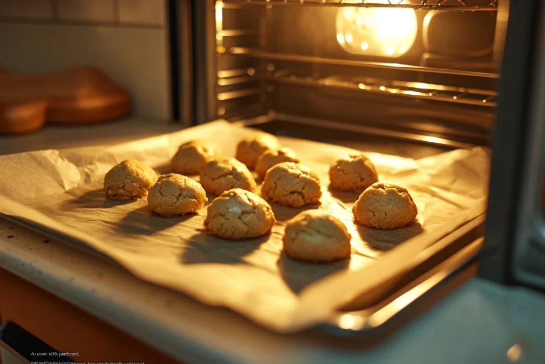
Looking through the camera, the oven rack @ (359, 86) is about 1.21 m away.
